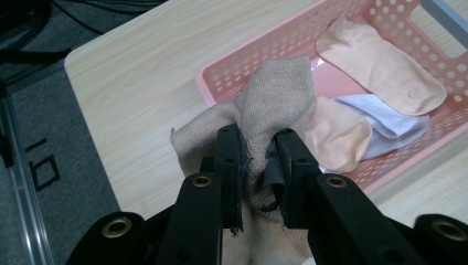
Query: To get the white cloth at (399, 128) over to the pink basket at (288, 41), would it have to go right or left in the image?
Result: Left.
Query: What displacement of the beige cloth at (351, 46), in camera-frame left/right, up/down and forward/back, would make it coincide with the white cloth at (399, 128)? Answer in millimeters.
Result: Right: 24 mm, down: 123 mm and back: 69 mm.
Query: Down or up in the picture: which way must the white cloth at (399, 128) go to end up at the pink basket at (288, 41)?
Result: Up.
